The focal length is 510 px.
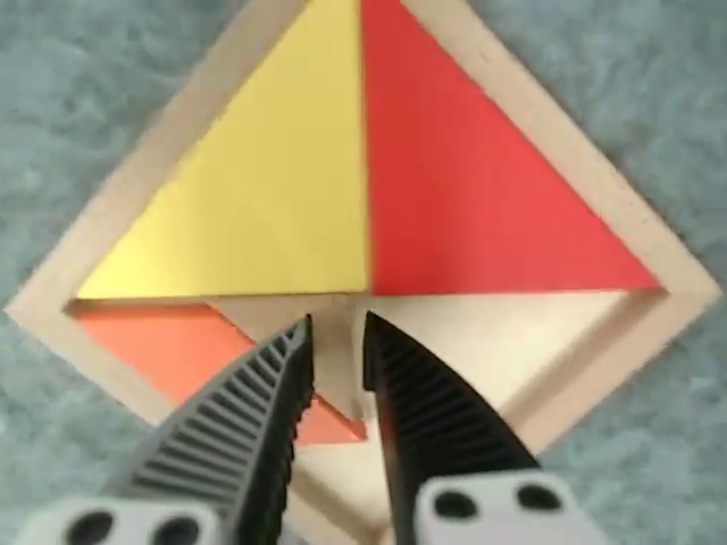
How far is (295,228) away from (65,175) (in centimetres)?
5.4

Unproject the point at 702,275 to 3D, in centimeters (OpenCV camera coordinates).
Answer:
(7.5, 0.1, 11.4)

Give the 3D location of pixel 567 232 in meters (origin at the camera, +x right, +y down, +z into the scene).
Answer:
(0.044, -0.009, 0.112)

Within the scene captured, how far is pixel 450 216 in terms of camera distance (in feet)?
0.361

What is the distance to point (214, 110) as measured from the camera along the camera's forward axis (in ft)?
0.337

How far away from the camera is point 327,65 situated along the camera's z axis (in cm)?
10.0

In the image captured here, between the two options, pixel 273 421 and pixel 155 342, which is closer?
pixel 273 421

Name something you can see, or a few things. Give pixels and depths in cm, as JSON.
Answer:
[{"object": "tray", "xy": [511, 342], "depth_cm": 12.4}]

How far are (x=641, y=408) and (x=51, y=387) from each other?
15.0 cm

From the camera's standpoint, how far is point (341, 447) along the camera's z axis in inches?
5.30

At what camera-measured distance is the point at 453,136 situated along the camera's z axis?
0.105 metres

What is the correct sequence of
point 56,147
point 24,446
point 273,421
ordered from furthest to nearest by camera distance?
point 24,446 > point 56,147 > point 273,421

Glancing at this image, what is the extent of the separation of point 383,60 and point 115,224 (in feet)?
0.213

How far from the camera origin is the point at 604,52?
0.109 m

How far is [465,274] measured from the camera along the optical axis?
0.374 feet

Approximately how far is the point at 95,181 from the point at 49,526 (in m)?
0.074

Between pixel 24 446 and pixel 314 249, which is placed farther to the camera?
pixel 24 446

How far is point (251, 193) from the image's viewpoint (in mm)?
107
